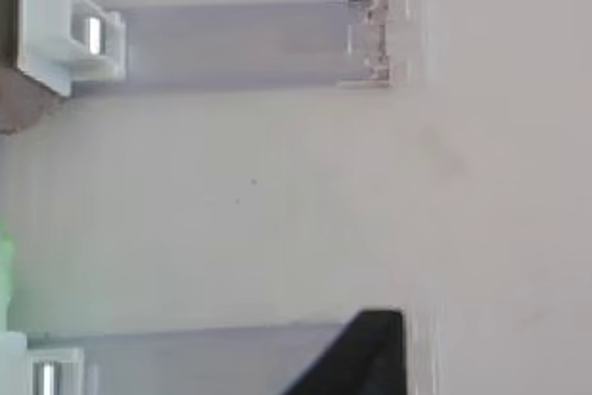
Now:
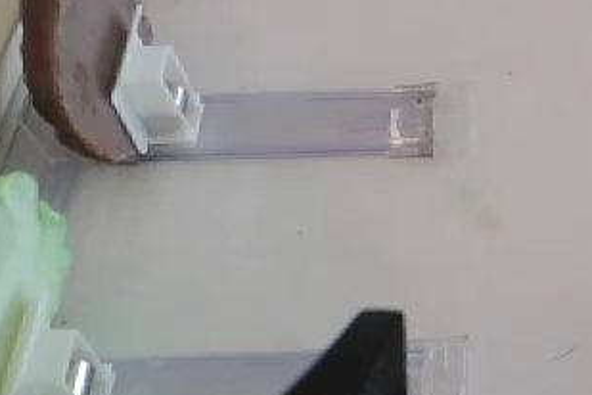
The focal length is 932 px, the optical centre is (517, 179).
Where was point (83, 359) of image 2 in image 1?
[46, 365]
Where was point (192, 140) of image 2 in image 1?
[119, 73]
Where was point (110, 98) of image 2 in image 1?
[14, 65]
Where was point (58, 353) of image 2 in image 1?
[19, 381]
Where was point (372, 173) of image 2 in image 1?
[322, 107]
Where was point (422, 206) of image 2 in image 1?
[378, 147]
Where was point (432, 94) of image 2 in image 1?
[384, 8]
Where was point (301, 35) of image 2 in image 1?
out of view
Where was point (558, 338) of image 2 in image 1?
[522, 300]
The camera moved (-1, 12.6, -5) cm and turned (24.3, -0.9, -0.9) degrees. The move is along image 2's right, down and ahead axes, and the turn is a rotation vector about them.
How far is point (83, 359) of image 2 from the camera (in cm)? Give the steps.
In image 1: (46, 365)
Lens distortion: too large to triangulate
Depth by eye ≈ 31.6 cm
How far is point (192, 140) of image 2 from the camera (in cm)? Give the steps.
In image 1: (119, 73)
Lens distortion: small
With the camera's turn undone = (119, 73) rotated by (-24.3, 0.9, 0.9) degrees = (119, 471)
Disparity in y = 471 - 140 = 331 px
Pixels from centre = 471 - 179 = 292 px
Depth = (focal length * move down - pixels from centre * move ahead) / disparity = (932 * 12.6 - 292 * (-5)) / 331 = (11743.2 - (-1460)) / 331 = 13203.2 / 331 = 39.9 cm
